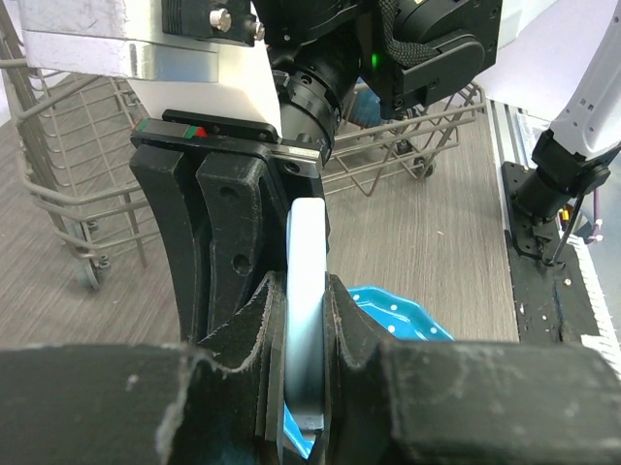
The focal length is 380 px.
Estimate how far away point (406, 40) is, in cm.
19.9
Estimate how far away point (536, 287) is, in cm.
48.8
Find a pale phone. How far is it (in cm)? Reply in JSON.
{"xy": [309, 242], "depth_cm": 12.3}
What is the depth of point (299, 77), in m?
0.186
